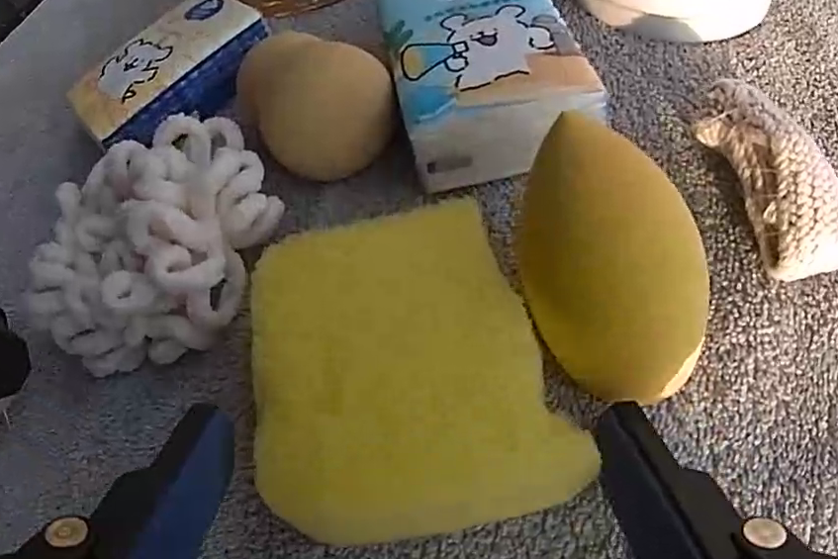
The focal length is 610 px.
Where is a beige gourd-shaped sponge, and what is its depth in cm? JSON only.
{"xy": [316, 107], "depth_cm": 15.4}
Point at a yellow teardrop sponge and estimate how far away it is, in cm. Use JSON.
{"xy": [612, 270], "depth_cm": 10.7}
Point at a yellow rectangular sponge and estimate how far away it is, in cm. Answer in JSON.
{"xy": [400, 389], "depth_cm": 10.9}
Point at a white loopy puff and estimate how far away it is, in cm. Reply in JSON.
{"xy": [152, 260], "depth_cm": 13.2}
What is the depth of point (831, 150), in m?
0.15
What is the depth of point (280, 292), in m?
0.13
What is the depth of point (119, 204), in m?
0.15
